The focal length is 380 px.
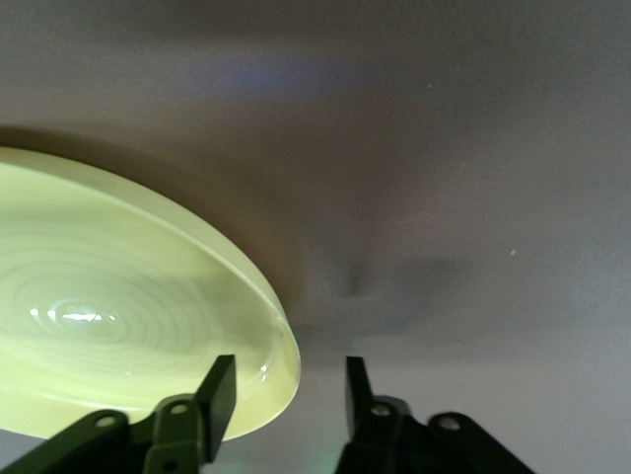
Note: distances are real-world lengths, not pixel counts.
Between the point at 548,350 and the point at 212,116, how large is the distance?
17.7cm

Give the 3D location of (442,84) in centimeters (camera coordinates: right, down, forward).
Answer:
(3.3, -4.1, 10.0)

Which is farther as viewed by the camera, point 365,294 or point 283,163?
point 365,294

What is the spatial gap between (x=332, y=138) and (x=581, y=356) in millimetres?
164

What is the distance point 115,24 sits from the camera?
0.302ft

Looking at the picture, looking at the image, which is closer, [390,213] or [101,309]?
[390,213]

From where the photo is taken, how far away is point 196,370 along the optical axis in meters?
0.182

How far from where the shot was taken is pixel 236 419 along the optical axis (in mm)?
194

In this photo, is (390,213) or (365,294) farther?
(365,294)

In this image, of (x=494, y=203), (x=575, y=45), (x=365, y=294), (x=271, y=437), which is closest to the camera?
(x=575, y=45)

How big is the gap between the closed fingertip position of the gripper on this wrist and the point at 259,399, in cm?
3.2

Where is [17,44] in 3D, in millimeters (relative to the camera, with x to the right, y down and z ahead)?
(-76, -49, 95)

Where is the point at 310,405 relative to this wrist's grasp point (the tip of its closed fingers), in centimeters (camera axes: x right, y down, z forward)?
(0.6, 3.5, 5.3)

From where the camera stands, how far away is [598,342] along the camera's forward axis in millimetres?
172

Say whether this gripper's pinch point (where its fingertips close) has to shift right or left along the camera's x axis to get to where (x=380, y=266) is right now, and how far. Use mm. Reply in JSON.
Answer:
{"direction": "right", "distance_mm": 34}

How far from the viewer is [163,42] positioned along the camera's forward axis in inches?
3.72

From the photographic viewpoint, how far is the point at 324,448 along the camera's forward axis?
0.256 meters

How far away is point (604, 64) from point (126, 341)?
19.7 centimetres

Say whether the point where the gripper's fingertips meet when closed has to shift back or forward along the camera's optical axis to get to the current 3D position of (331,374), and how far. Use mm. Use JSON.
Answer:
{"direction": "forward", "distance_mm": 30}

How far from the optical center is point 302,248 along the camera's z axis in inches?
5.44

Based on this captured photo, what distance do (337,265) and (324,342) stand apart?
0.050 m

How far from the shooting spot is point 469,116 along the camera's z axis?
0.105 m

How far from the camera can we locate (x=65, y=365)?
7.32 inches

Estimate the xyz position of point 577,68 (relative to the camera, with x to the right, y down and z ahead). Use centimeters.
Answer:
(6.6, -4.4, 9.7)

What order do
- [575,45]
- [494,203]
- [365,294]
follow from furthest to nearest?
[365,294] > [494,203] > [575,45]

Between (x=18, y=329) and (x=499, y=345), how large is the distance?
0.707 ft

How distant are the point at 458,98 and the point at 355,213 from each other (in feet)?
0.153
